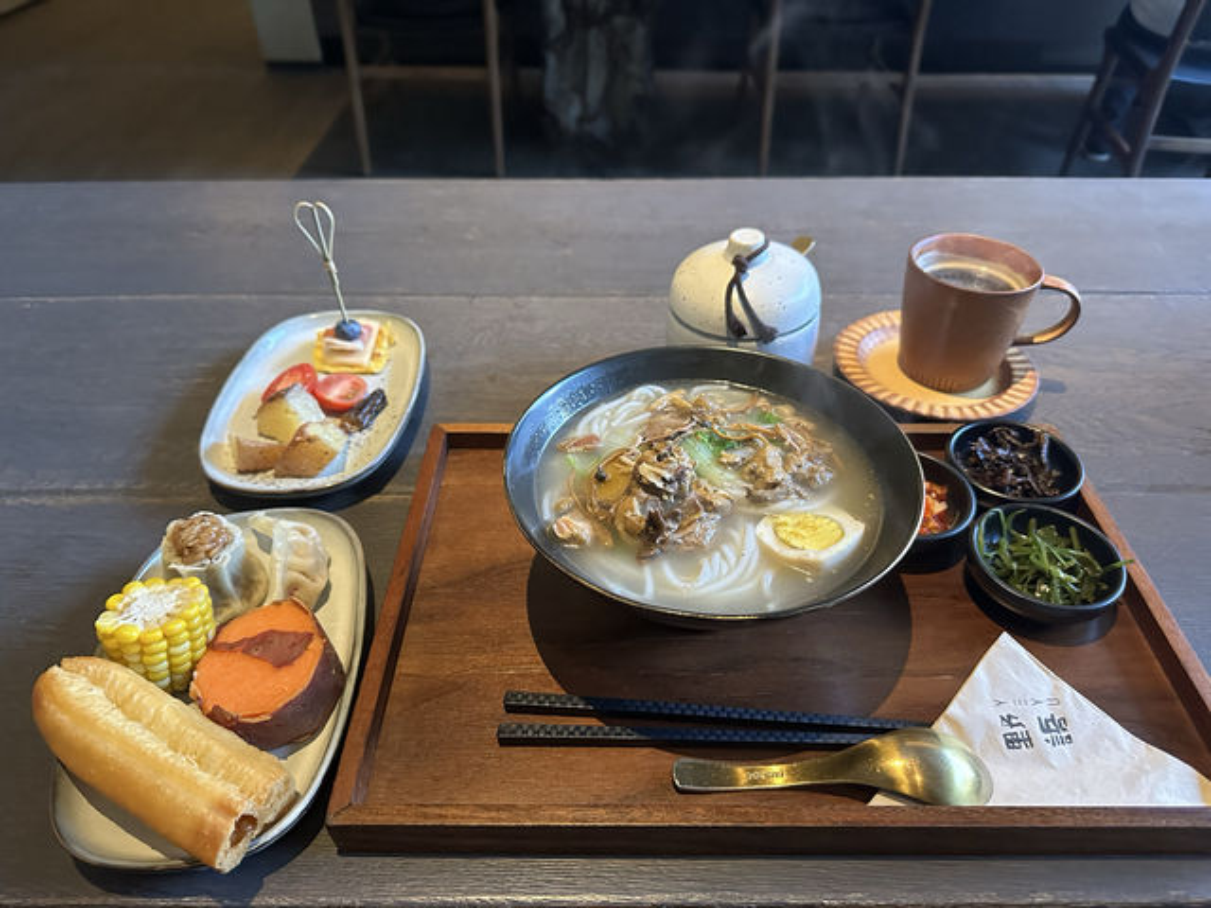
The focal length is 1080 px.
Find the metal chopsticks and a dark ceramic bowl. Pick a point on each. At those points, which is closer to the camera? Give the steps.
Metal chopsticks: pixel (678, 710), depth: about 51.5 cm
Dark ceramic bowl: pixel (744, 373), depth: about 62.4 cm
Compare the depths: 51.5 < 62.4
Answer: metal chopsticks
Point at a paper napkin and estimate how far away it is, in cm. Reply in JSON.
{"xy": [1056, 740], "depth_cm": 50.4}
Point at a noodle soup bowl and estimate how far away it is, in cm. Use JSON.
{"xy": [735, 555], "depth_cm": 57.4}
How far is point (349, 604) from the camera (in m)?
0.57
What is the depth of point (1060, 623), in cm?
54.4
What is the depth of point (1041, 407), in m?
0.72
